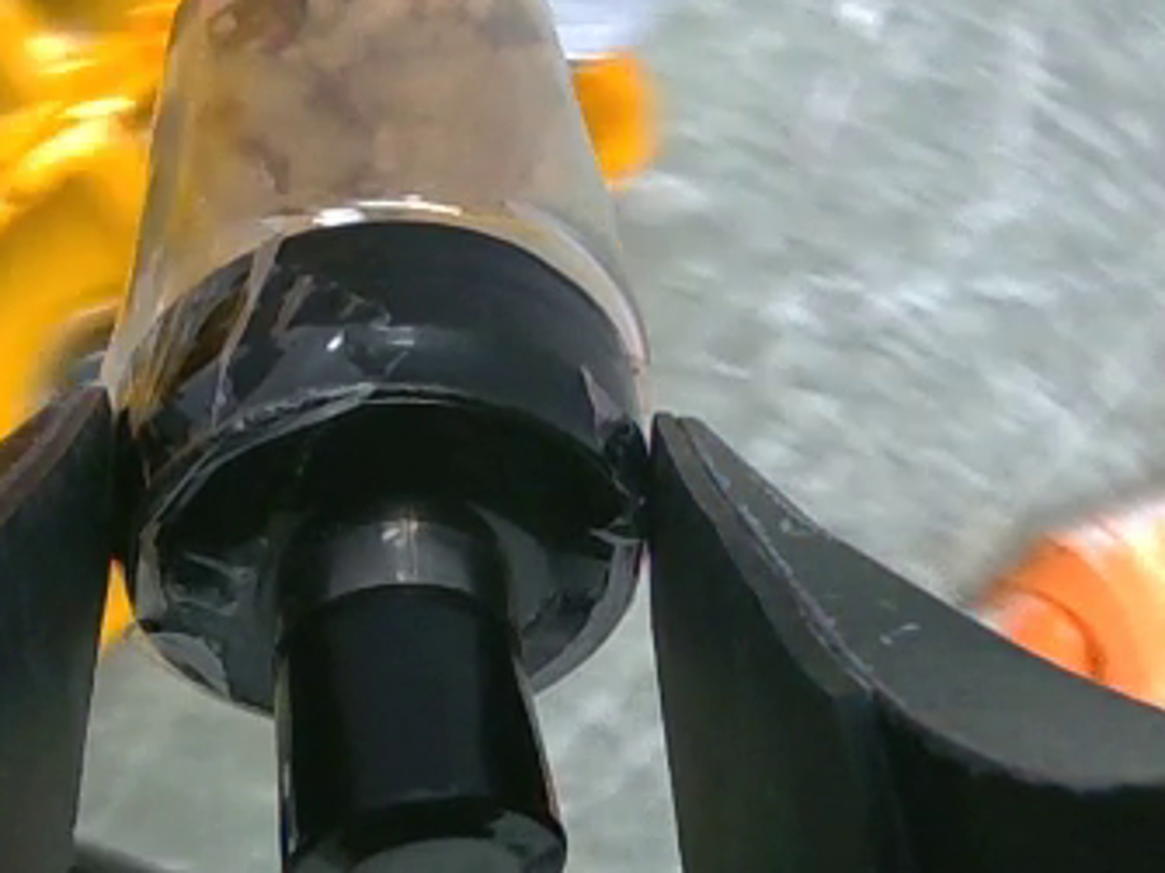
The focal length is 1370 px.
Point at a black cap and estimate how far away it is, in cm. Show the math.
Pixel: (422, 833)
Endpoints: (281, 771), (542, 761)
Span in pixels = sqrt((542 - 281)^2 + (771 - 761)^2) = 261 px
Real span ≈ 2.1 cm
Distance from the camera = focal length * real span / span in pixels = 1370 * 2.1 / 261 = 11.0 cm
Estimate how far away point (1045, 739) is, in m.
0.065
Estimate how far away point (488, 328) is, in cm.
12.5
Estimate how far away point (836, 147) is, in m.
0.568
